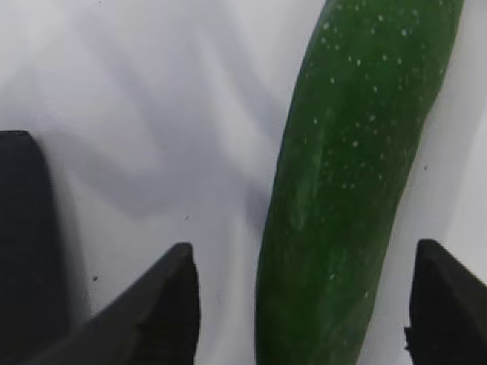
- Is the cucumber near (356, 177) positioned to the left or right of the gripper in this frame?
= right
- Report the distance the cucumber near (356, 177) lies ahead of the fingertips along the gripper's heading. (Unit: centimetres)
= 4.9
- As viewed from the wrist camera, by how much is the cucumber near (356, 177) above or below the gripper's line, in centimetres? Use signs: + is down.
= -0.2
